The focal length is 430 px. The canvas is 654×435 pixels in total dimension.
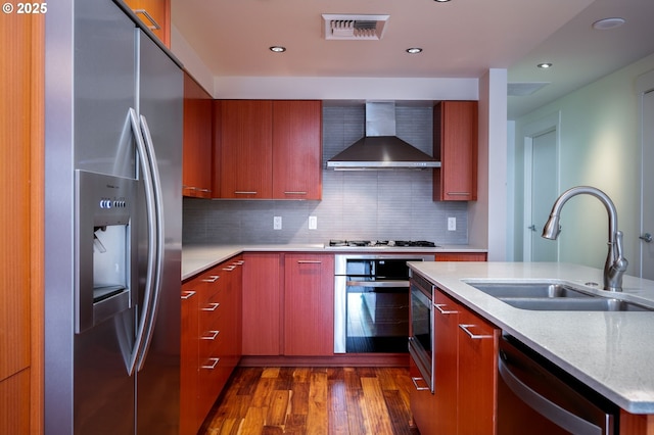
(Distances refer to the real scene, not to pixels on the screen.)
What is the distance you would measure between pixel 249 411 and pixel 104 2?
2.30 metres

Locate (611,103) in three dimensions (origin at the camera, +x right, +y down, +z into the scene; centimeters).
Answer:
(266, -107, 406)

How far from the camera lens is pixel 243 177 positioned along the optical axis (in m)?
3.64

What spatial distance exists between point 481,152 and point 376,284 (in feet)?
4.55

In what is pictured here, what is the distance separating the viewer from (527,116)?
5668 millimetres

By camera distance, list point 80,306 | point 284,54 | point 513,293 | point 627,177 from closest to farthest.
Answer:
point 80,306, point 513,293, point 284,54, point 627,177

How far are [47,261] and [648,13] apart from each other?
348 centimetres

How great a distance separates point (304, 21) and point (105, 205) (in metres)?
1.97

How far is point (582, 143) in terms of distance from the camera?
4.54 m

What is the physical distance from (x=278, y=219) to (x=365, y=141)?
104 cm

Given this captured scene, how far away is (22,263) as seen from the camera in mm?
958

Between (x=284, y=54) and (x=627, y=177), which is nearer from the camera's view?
(x=284, y=54)

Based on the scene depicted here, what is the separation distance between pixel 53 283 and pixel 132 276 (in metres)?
0.26

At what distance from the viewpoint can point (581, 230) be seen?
4555mm

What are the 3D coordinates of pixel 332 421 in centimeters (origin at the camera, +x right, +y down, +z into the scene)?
(3, 117, 250)

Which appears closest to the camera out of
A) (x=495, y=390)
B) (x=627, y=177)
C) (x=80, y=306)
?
(x=80, y=306)

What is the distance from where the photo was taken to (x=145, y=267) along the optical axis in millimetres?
1314

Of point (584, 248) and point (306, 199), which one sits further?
point (584, 248)

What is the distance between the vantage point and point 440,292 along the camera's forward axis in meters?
1.85

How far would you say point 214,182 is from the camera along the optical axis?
11.9ft

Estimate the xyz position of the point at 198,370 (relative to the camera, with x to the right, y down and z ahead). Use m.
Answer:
(-0.64, 0.76, 2.16)

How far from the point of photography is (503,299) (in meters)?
1.55
